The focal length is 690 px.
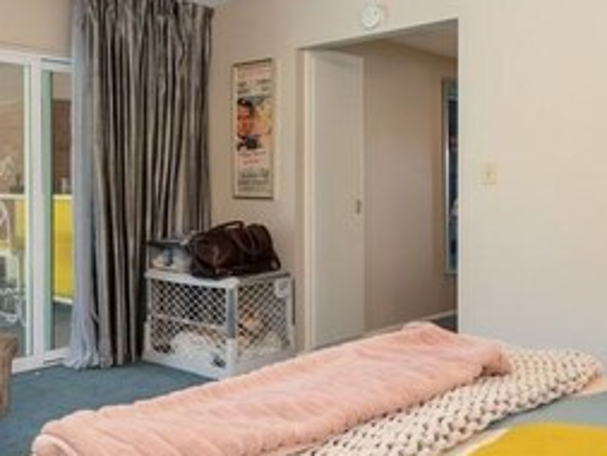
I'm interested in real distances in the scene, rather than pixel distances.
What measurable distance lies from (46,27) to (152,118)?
0.89m

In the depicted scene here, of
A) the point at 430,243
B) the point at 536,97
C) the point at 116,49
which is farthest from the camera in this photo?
the point at 430,243

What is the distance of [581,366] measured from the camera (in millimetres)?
1998

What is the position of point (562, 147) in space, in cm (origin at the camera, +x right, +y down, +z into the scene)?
(125, -40, 347)

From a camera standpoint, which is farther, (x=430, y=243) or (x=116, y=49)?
(x=430, y=243)

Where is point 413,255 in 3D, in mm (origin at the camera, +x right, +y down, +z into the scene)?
(869, 208, 5704)

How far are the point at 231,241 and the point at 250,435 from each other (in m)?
3.06

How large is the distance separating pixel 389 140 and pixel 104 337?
257cm

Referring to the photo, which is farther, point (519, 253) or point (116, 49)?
point (116, 49)

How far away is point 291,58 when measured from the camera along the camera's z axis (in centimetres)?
455

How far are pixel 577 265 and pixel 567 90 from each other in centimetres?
85

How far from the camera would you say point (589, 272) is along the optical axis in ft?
11.3

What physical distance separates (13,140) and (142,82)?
92cm

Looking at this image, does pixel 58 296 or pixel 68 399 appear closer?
pixel 68 399

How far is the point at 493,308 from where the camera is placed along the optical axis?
3.74 meters

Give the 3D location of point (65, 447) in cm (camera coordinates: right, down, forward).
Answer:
(-44, 40, 127)

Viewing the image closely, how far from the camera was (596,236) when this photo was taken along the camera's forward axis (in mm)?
3397

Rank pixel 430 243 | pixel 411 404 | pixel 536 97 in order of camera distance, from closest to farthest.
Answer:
pixel 411 404 → pixel 536 97 → pixel 430 243

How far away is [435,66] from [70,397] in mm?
3877

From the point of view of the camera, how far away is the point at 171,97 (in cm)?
470

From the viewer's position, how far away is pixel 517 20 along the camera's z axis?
356 cm

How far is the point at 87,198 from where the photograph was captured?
4309 millimetres

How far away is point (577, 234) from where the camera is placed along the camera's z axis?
345cm
